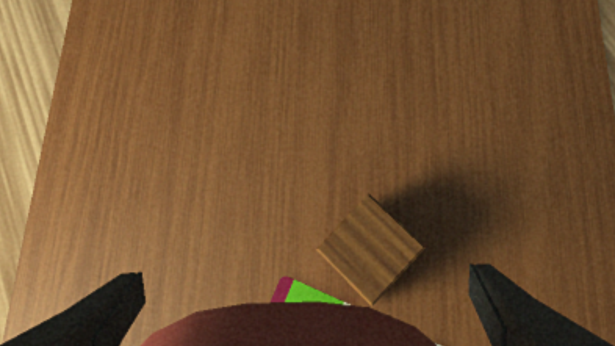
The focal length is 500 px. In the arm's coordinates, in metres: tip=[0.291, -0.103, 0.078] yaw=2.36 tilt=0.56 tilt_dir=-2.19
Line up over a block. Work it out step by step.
Block: at (370, 249)
Where the gripper would land: (341, 280)
Offset right in the image ≈ 0.016 m
Offset up in the image ≈ 0.012 m
Image right, in the arm's axes = (cos(yaw), sin(yaw)) = (cos(2.36), sin(2.36)) = (-0.710, 0.704)
Image up, in the arm's axes = (-sin(yaw), cos(yaw)) = (-0.704, -0.710)
Move = offset right × image right + offset up × image up = 0.016 × (-0.710, 0.704) + 0.012 × (-0.704, -0.710) = (-0.020, 0.003) m
New position = tip + move = (0.291, -0.103) + (-0.020, 0.003) = (0.271, -0.100) m
Distance to move = √((-0.020)² + 0.003²) = 0.02022 m
Already lined up (within 0.02 m)? 0.02022 ≥ 0.02, so no
